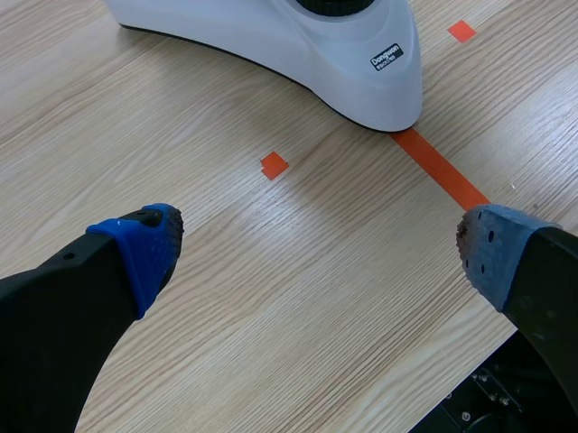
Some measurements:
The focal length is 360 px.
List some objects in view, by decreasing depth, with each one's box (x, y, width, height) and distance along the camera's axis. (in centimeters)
1. orange tape: [448, 21, 29, 22], 32.1 cm
2. orange tape: [261, 152, 28, 28], 29.0 cm
3. orange tape: [390, 128, 99, 82], 27.9 cm
4. white plastic device base: [105, 0, 318, 132], 24.5 cm

